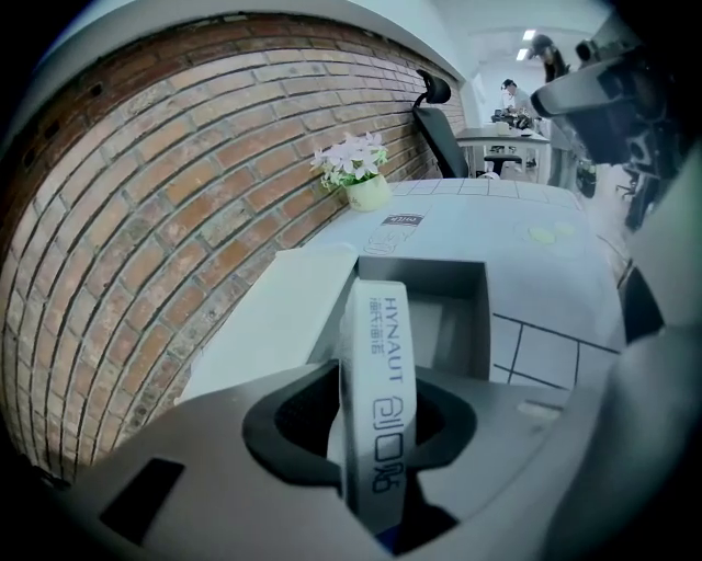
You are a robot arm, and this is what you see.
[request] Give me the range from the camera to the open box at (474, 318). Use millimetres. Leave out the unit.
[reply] 142
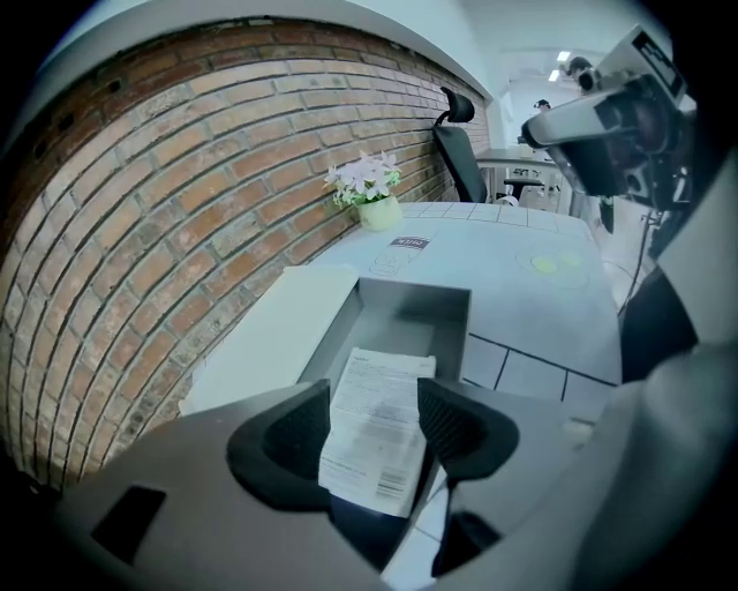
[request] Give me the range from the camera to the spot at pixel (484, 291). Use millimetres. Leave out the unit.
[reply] 217
